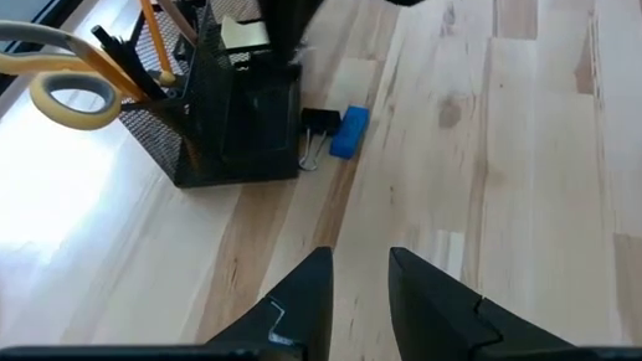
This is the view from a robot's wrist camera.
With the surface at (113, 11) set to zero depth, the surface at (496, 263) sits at -242 mm.
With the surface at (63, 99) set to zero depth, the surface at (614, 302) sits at -187 mm.
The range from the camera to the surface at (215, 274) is 294 mm.
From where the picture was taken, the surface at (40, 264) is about 323 mm away.
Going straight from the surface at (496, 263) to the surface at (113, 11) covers 518 mm.
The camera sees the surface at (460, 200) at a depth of 295 mm.
